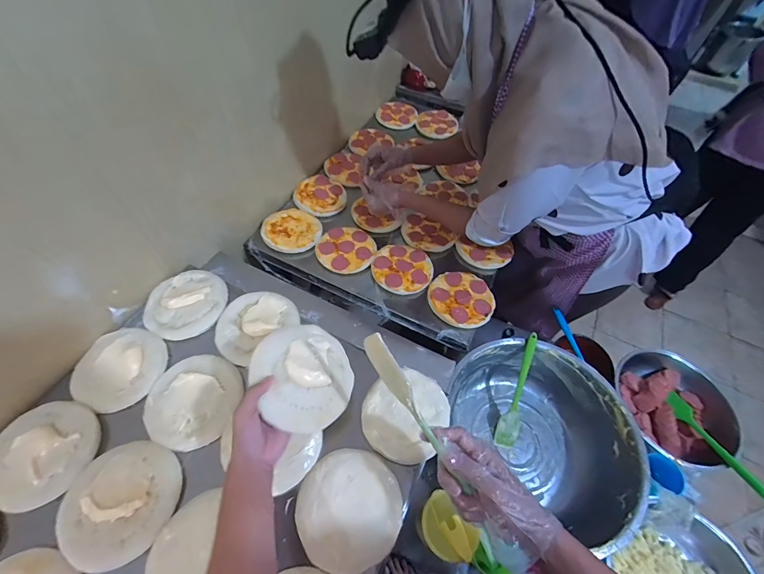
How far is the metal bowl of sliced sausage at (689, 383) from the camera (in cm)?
80.3
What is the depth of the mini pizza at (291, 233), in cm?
86.0
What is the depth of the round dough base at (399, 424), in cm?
54.3
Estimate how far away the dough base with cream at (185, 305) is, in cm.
64.2
